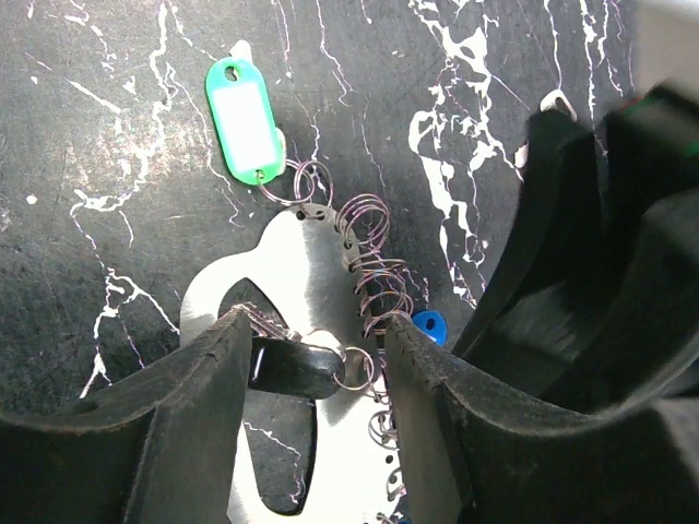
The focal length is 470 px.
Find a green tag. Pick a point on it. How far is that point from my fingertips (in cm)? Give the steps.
Where the fingertips would meet: pixel (315, 323), depth ≈ 14.9 cm
Green tag: pixel (237, 93), depth ≈ 17.9 cm
Forward = object depth − fingertip depth = 17.9 − 14.9 = 3.0 cm
Right of the fingertips ≈ -3.0 cm
Down from the fingertips ≈ -8.4 cm
Distance = √(forward² + right² + down²) = √(3.0² + (-3.0)² + (-8.4)²) = 9.4 cm
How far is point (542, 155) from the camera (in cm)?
13.0
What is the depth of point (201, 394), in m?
0.089
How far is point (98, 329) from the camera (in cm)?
16.6
